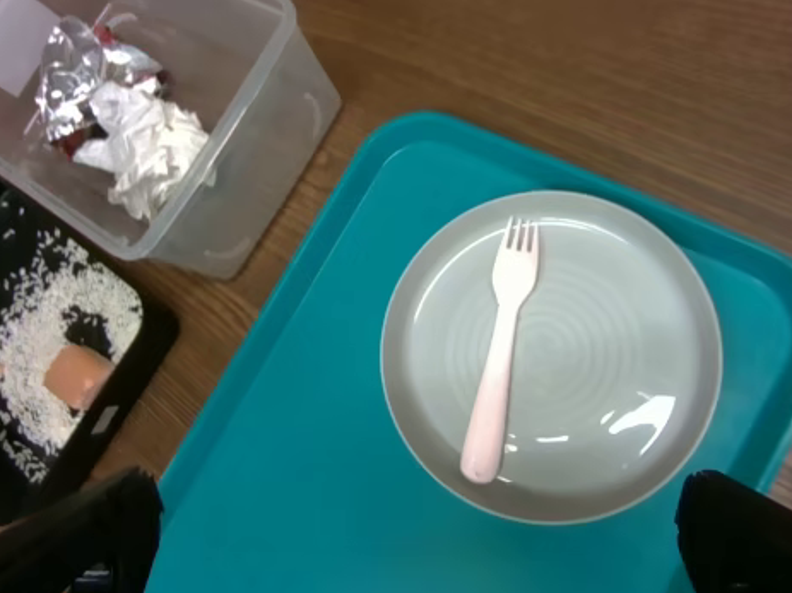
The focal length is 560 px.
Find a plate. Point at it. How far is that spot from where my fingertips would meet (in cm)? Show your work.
Where the fingertips would meet: at (416, 499), depth ≈ 9.5 cm
Plate: at (618, 349), depth ≈ 31.4 cm
Forward = object depth - fingertip depth = 31.4 - 9.5 = 21.9 cm
Right of the fingertips ≈ 11.4 cm
Down from the fingertips ≈ -0.4 cm
Straight-line distance = √(forward² + right² + down²) = √(21.9² + 11.4² + (-0.4)²) = 24.7 cm
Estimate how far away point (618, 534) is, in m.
0.295
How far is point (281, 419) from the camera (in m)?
0.370
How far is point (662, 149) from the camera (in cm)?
33.9
